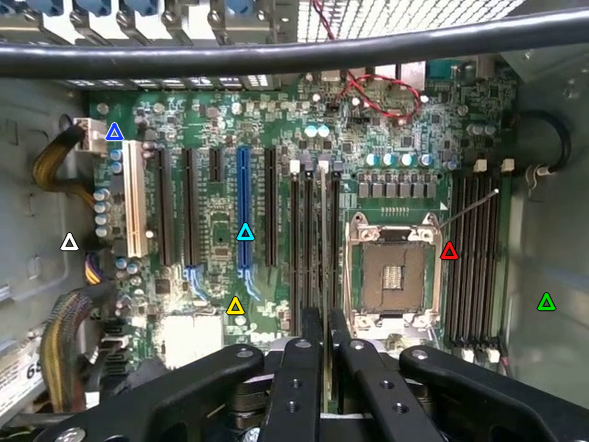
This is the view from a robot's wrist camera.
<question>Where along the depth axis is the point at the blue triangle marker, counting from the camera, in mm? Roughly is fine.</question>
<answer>272 mm</answer>
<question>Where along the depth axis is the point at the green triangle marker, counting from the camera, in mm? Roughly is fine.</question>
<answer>246 mm</answer>
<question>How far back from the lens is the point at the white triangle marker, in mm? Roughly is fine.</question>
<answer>257 mm</answer>
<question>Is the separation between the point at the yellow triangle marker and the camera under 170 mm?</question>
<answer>no</answer>
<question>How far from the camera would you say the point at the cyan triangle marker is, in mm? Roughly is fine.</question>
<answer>276 mm</answer>
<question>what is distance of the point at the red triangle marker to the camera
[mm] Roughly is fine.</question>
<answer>287 mm</answer>
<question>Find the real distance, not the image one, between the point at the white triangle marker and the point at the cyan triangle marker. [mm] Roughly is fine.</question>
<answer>126 mm</answer>
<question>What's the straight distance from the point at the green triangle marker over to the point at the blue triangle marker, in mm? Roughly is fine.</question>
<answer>334 mm</answer>
